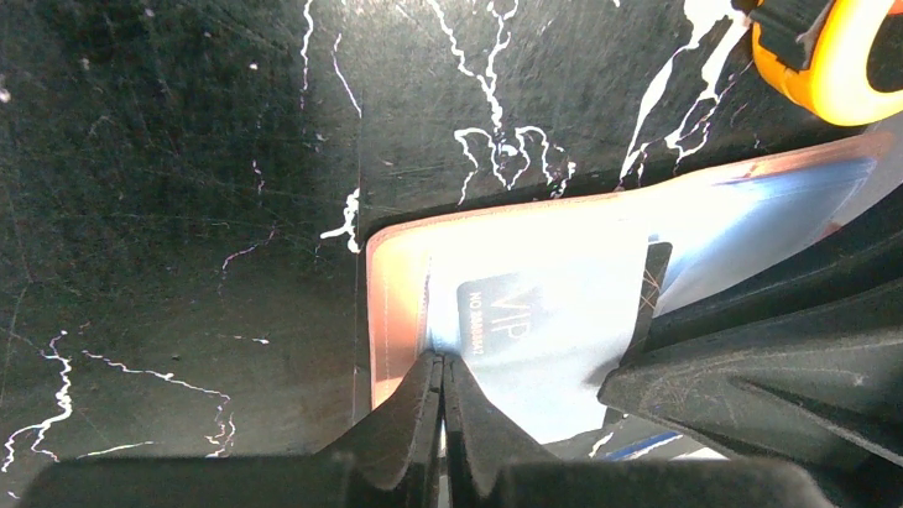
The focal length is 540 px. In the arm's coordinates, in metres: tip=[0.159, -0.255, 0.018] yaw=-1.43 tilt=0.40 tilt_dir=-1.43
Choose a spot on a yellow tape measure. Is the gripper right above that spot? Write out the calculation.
Yellow tape measure: pixel (856, 56)
Spot straight below the gripper: (433, 352)
Offset right in the picture: about 0.074 m
Offset up in the picture: about 0.081 m
Picture right, in the arm's axes = (cos(yaw), sin(yaw)) = (cos(-1.43), sin(-1.43)) = (0.140, -0.990)
Picture up, in the arm's axes = (-sin(yaw), cos(yaw)) = (0.990, 0.140)
Move = offset right * picture right + offset up * picture up = 0.074 * (0.140, -0.990) + 0.081 * (0.990, 0.140) = (0.091, -0.062) m
Target = tip + move = (0.159, -0.255) + (0.091, -0.062) = (0.250, -0.317) m
Length of the move = sqrt(0.091^2 + (-0.062)^2) = 0.110 m
Lined up (within 0.02 m)? 0.110 >= 0.02, so no
